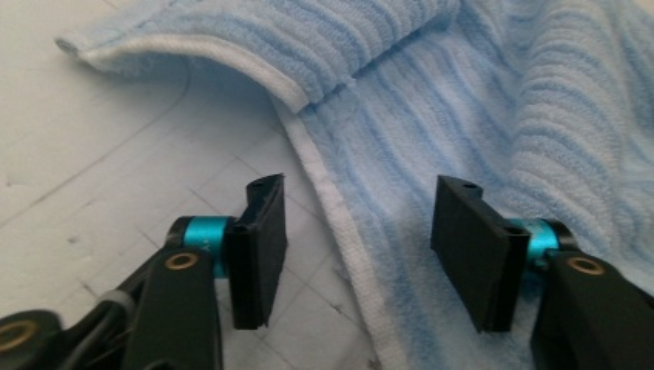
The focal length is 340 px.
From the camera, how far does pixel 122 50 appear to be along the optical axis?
0.404ft

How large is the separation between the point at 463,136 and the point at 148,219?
0.405 ft

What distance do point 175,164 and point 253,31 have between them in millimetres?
53

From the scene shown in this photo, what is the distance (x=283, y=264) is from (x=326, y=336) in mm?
25

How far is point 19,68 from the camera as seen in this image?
0.424 feet

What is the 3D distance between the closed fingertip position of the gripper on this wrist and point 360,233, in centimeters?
0.9

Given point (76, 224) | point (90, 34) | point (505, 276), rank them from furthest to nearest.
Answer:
point (90, 34), point (76, 224), point (505, 276)

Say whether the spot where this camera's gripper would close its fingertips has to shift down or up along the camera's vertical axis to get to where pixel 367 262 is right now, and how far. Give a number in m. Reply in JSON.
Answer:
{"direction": "down", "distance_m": 0.018}

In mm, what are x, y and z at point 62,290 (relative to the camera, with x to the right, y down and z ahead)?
(-73, 29, 92)

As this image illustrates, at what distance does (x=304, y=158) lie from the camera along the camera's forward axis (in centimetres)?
12.6

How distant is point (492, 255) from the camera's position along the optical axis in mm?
70

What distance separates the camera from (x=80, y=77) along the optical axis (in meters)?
0.132

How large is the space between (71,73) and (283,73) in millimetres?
88

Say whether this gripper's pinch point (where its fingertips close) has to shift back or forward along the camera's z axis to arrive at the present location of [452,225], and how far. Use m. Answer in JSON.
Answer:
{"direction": "back", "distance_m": 0.028}

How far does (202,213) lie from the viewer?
110 mm

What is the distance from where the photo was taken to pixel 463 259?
0.263 feet

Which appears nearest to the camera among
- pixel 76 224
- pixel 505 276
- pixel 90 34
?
pixel 505 276

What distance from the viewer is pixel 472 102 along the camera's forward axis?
15.2 centimetres

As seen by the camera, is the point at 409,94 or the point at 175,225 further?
the point at 409,94

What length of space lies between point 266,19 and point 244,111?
36 mm

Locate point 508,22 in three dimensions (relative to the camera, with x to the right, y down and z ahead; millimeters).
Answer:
(97, -87, 178)

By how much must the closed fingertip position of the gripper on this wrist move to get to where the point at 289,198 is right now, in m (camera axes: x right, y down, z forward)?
(-0.023, -0.003, 0.004)

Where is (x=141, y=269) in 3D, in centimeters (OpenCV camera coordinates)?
(-3.9, 1.8, 7.0)

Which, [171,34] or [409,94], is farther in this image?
[409,94]

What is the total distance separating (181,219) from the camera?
0.264 feet

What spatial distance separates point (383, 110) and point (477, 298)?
9.2 centimetres

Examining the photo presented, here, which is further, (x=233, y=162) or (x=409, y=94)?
(x=409, y=94)
